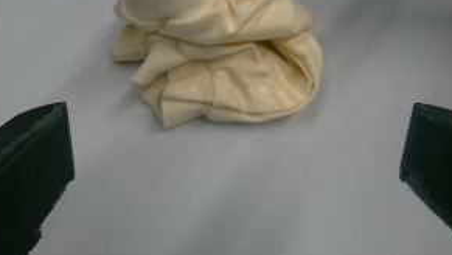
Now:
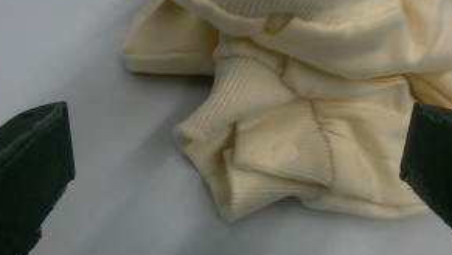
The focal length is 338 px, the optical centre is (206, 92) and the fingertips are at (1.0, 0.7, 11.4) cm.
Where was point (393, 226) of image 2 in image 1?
[264, 128]
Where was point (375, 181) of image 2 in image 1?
[242, 100]
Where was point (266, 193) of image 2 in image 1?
[181, 111]
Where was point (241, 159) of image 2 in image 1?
[165, 93]
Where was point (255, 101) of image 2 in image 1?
[165, 61]
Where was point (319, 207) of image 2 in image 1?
[213, 118]
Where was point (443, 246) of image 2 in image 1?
[295, 137]
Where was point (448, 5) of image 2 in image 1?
[274, 2]
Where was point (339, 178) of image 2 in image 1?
[216, 97]
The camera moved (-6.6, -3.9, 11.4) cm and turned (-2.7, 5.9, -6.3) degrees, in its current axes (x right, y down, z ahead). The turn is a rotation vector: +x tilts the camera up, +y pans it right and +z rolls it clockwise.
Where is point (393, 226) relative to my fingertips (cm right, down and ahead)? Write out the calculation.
Match in image 1: (264, 128)
Lens distortion: small
Corrected for the turn = (264, 128) rotated by (2.7, -5.9, 6.3) degrees = (225, 116)
Disparity in x = 225 - 393 = -168 px
Pixels from centre = 225 - 206 = 19 px
Depth = (focal length · move right - pixels from centre · move ahead) / disparity = (338 · (-6.6) - 19 · 11.4) / (-168) = (-2230.8 - 216.6) / (-168) = -2447.4 / (-168) = 14.6 cm
Right of the camera = (x - centre x) · depth / focal length = (393 - 206) · 14.6 / 338 = 8.1 cm
Down from the camera = (y - centre y) · depth / focal length = (226 - 92) · 14.6 / 338 = 5.8 cm
Offset = (right, down, depth) - fingertips = (8.1, 5.8, 14.6) - (1.0, 0.7, 11.4) = (7.1, 5.1, 3.2) cm
Is that point where the fingertips would close? no
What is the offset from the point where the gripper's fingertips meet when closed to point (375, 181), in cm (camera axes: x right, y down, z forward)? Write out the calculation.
Match in image 1: (242, 100)
Lens distortion: small
Corrected for the turn = (242, 100) rotated by (2.7, -5.9, 6.3) degrees = (207, 86)
Disparity in x = 207 - 375 = -168 px
Pixels from centre = 207 - 206 = 1 px
Depth = (focal length · move right - pixels from centre · move ahead) / disparity = (338 · (-6.6) - 1 · 11.4) / (-168) = (-2230.8 - 11.4) / (-168) = -2242.2 / (-168) = 13.3 cm
Right of the camera = (x - centre x) · depth / focal length = (375 - 206) · 13.3 / 338 = 6.7 cm
Down from the camera = (y - centre y) · depth / focal length = (181 - 92) · 13.3 / 338 = 3.5 cm
Offset = (right, down, depth) - fingertips = (6.7, 3.5, 13.3) - (1.0, 0.7, 11.4) = (5.7, 2.8, 1.9) cm
Is that point where the fingertips would close? no
